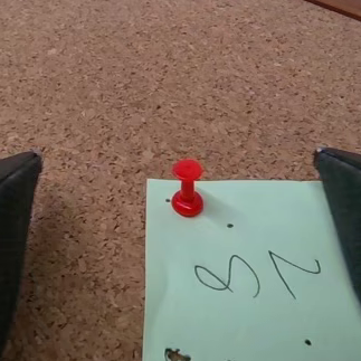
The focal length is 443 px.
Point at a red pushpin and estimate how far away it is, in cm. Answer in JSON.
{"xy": [186, 188], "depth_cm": 10.2}
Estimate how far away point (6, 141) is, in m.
0.124
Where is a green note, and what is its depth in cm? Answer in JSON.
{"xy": [274, 303], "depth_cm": 8.8}
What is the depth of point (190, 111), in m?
0.132
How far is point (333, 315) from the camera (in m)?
0.086
